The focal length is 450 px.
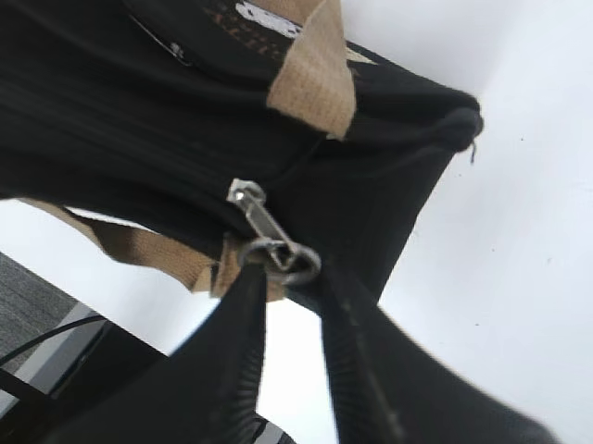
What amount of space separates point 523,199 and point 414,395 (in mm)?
274

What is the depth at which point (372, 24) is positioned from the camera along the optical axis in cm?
29.5

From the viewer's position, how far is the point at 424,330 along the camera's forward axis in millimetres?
331

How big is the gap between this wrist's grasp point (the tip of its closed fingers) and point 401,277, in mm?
221

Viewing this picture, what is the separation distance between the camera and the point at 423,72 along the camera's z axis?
0.297 m

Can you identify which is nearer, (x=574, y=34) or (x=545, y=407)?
(x=574, y=34)

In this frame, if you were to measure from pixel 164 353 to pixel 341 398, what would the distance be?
1.047ft

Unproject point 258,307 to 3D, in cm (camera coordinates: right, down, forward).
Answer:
(-0.8, 2.2, 9.7)

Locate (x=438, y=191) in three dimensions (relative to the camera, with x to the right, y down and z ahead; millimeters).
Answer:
(96, -10, 311)

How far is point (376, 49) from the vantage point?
0.298 m

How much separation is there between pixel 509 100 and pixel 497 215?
0.075m

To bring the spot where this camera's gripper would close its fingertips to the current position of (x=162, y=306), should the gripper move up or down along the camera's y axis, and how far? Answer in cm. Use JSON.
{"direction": "down", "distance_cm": 5.5}

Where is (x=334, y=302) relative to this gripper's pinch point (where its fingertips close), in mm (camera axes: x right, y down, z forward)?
(9, -5, -23)

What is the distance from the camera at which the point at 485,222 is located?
1.016 ft

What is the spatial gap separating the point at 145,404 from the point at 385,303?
0.287 metres

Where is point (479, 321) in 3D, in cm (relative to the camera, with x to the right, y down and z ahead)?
(12.8, 8.2, 32.3)

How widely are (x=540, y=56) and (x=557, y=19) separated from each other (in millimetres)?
23

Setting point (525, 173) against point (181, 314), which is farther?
point (181, 314)

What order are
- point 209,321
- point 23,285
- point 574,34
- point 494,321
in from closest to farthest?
point 209,321 < point 574,34 < point 494,321 < point 23,285

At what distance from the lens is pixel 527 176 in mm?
299

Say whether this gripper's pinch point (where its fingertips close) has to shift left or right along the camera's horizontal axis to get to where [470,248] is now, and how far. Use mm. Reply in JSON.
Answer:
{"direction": "right", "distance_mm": 119}

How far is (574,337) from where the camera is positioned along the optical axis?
12.38 inches

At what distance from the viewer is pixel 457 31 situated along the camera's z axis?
0.946ft

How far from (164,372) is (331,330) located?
0.042 metres

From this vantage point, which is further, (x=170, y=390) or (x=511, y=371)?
(x=511, y=371)

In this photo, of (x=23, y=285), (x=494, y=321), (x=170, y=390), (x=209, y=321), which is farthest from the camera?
(x=23, y=285)

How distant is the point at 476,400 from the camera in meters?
0.064
